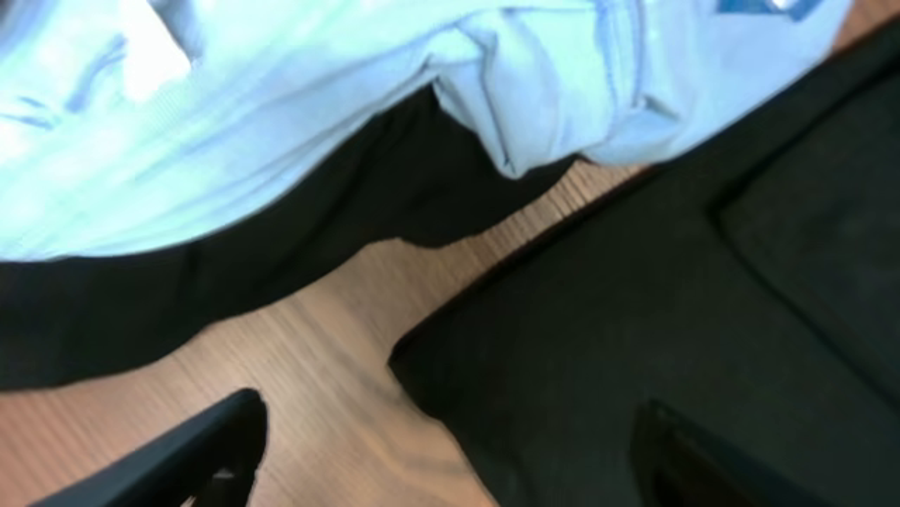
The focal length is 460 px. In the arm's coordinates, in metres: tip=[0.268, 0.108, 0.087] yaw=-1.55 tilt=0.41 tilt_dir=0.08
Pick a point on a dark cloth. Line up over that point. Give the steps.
Dark cloth: pixel (705, 297)
Where the gripper would land: (455, 323)
Error right in the picture ≈ 0.101 m
Error up in the picture ≈ 0.012 m
Picture right, in the arm's axes = (cos(yaw), sin(yaw)) = (cos(-1.55), sin(-1.55)) = (0.021, -1.000)
Picture up, in the arm's axes = (-sin(yaw), cos(yaw)) = (1.000, 0.021)
Move = error right * picture right + error up * picture up = 0.101 * (0.021, -1.000) + 0.012 * (1.000, 0.021) = (0.014, -0.101) m
New position = tip + move = (0.268, 0.108) + (0.014, -0.101) = (0.282, 0.007) m
Length of the move = sqrt(0.014^2 + (-0.101)^2) = 0.102 m
Already lined up (within 0.02 m)? 0.102 >= 0.02, so no
